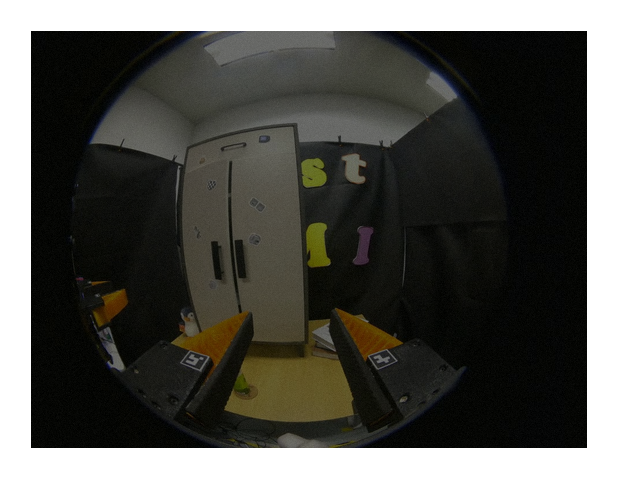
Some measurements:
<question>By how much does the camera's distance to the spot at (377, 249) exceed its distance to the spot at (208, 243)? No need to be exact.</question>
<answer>With the spot at (208, 243) set to zero depth, the spot at (377, 249) sits at 0.61m.</answer>
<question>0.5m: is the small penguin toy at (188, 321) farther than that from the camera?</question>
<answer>yes</answer>
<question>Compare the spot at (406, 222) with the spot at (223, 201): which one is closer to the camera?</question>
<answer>Measured from the camera, the closer of the spot at (406, 222) and the spot at (223, 201) is the spot at (223, 201).</answer>
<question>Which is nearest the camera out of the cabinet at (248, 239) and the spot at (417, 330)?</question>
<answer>Looking at the cabinet at (248, 239) and the spot at (417, 330), the camera sits closer to the cabinet at (248, 239).</answer>
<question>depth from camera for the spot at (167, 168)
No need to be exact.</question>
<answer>From where the picture was taken, the spot at (167, 168) is about 0.71m away.</answer>
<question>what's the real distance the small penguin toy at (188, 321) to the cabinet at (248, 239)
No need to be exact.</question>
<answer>Measured point to point, the small penguin toy at (188, 321) and the cabinet at (248, 239) are 0.63m apart.</answer>
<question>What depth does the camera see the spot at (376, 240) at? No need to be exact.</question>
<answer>The spot at (376, 240) lies at roughly 1.16m from the camera.</answer>
